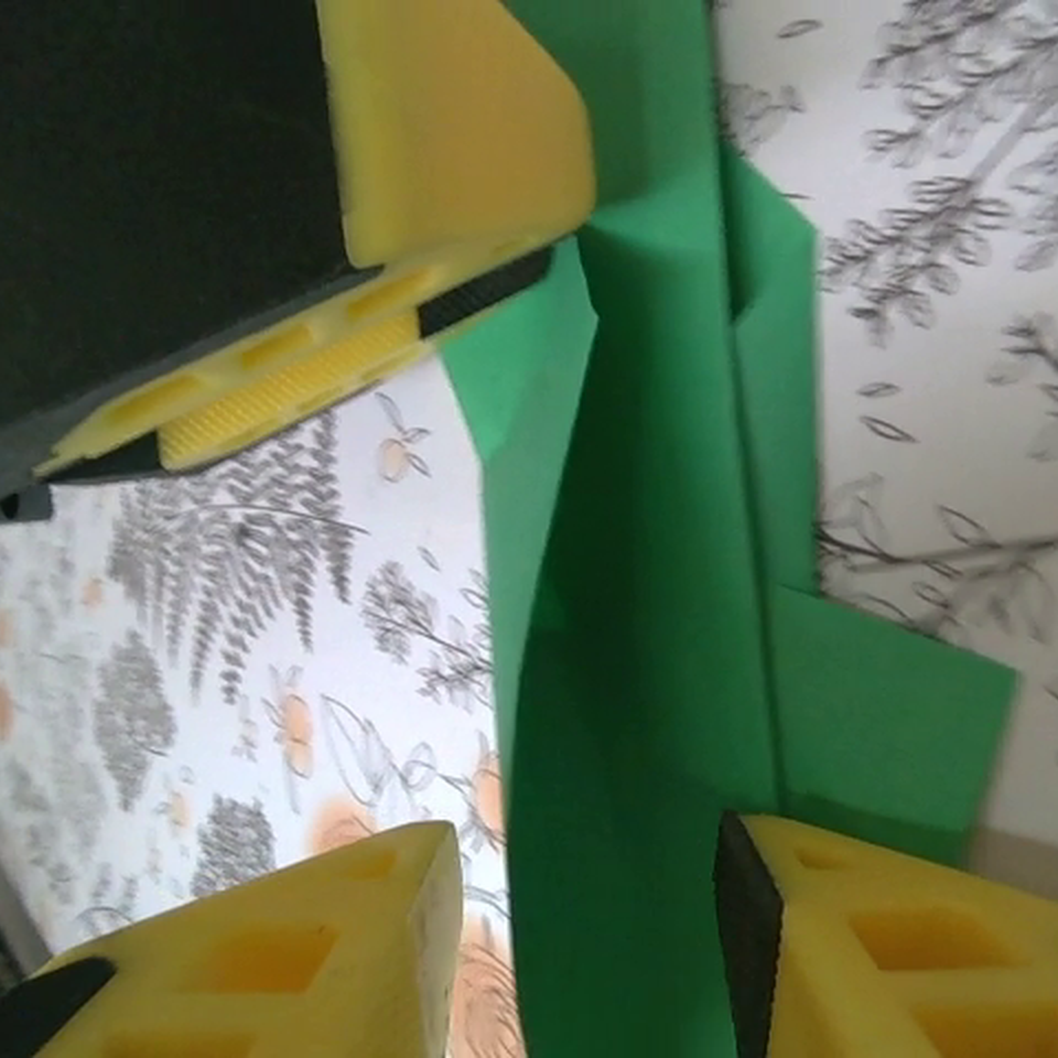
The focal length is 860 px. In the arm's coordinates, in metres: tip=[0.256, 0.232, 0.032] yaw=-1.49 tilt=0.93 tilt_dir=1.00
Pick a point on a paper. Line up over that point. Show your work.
Paper: at (644, 620)
Where the gripper would land: (695, 824)
Gap right in the image ~ -0.008 m
Gap up in the image ~ 0.025 m
Image right, in the arm's axes = (cos(yaw), sin(yaw)) = (cos(-1.49), sin(-1.49)) = (0.081, -0.997)
Image up, in the arm's axes = (-sin(yaw), cos(yaw)) = (0.997, 0.081)
Move = gap right * image right + gap up * image up = -0.008 * (0.081, -0.997) + 0.025 * (0.997, 0.081) = (0.024, 0.010) m
Target = tip + move = (0.256, 0.232) + (0.024, 0.010) = (0.280, 0.242) m
Length of the move = sqrt(0.024**2 + 0.010**2) = 0.026 m
Lined up already (within 0.02 m)? 0.026 >= 0.02, so no
